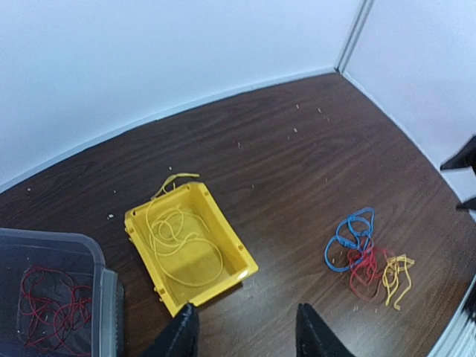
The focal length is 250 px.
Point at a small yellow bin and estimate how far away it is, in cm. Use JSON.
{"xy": [194, 256], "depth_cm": 36.6}
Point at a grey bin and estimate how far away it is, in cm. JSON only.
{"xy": [71, 253], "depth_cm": 24.6}
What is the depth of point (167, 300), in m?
0.259
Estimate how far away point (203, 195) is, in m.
0.338
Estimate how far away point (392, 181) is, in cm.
50.1
